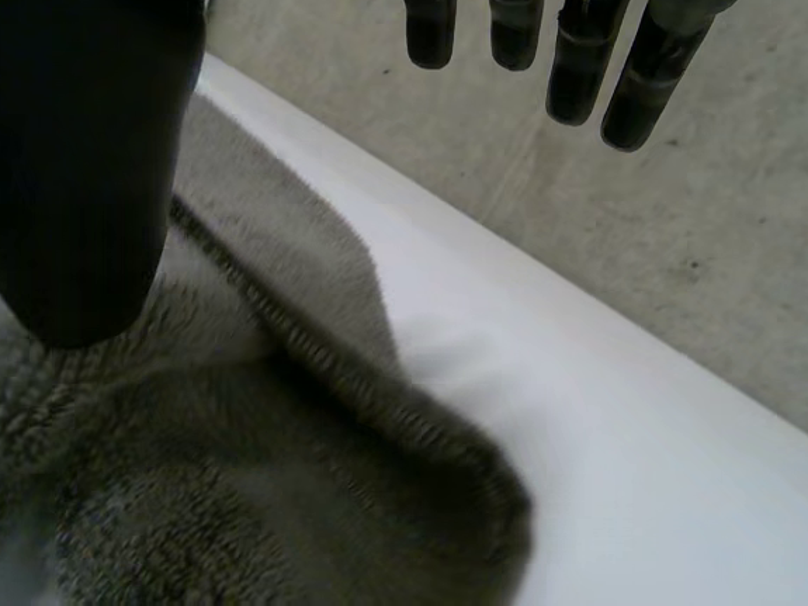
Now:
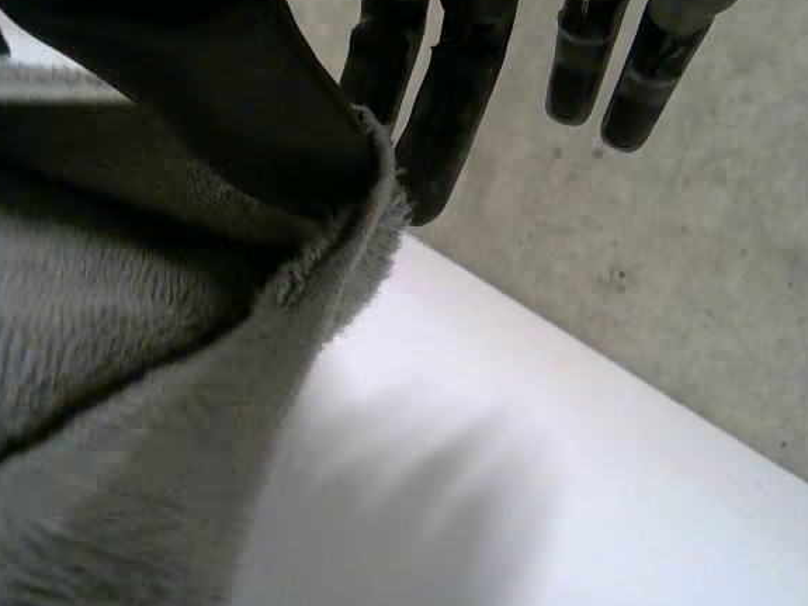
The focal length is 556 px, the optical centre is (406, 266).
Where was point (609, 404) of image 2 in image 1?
[682, 393]
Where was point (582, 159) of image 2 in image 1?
[656, 147]
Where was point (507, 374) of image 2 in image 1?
[582, 358]
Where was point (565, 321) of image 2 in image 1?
[632, 310]
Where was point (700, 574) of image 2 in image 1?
[787, 565]
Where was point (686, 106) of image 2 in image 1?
[771, 93]
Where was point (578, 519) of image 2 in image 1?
[662, 501]
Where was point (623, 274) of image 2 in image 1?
[695, 265]
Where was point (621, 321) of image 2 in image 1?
[692, 312]
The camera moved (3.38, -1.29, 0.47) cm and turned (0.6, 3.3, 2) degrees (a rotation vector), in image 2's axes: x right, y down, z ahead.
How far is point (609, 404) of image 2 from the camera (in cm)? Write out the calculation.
In image 1: (682, 393)
Lens distortion: small
With the camera's turn undone = (682, 393) rotated by (-0.6, -3.3, -2) degrees = (648, 387)
Shift in x = 648 - 609 = 39 px
Pixels from centre = 648 - 406 = 242 px
Depth = (focal length * move right - pixels from centre * move ahead) / shift = (556 * 3.38 - 242 * 0.47) / 39 = (1879.28 - 113.74) / 39 = 1765.54 / 39 = 45.3 cm
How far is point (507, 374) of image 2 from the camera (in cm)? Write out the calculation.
In image 1: (582, 358)
Lens distortion: small
With the camera's turn undone = (582, 358) rotated by (-0.6, -3.3, -2) degrees = (551, 357)
Shift in x = 551 - 507 = 44 px
Pixels from centre = 551 - 406 = 145 px
Depth = (focal length * move right - pixels from centre * move ahead) / shift = (556 * 3.38 - 145 * 0.47) / 44 = (1879.28 - 68.15) / 44 = 1811.13 / 44 = 41.2 cm
